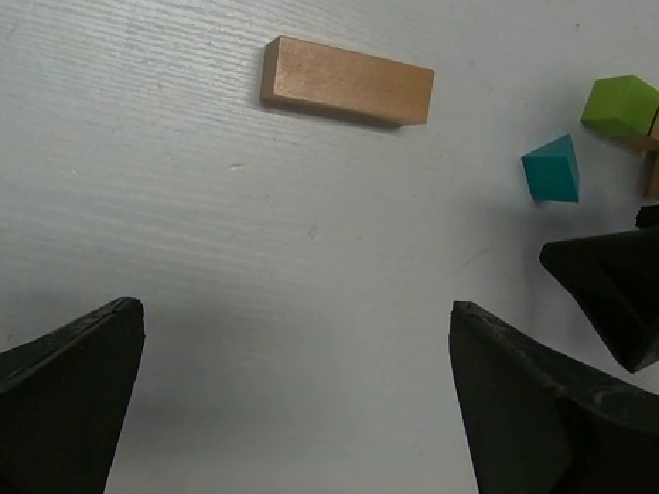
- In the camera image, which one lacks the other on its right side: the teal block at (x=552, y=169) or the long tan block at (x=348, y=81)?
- The teal block.
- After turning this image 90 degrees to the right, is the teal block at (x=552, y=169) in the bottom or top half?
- Bottom.
